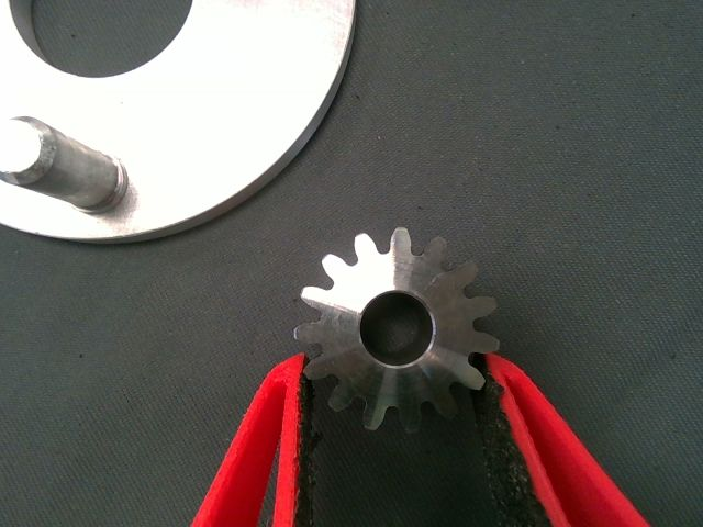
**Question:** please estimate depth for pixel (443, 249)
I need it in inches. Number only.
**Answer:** 3.4

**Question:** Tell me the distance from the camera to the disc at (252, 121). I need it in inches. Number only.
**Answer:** 4.3

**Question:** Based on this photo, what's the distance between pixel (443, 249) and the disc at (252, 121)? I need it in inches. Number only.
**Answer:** 2.4

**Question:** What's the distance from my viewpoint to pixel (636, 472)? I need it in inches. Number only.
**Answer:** 4.1

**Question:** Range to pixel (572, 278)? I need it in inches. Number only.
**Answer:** 4.3

